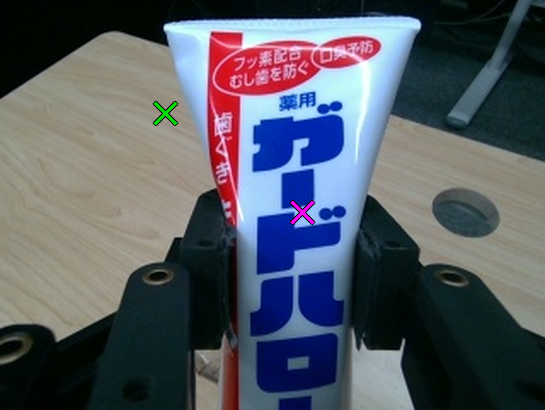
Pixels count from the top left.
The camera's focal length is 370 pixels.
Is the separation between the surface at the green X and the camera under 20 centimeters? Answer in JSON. {"answer": false}
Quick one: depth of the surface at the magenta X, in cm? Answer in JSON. {"answer_cm": 8.2}
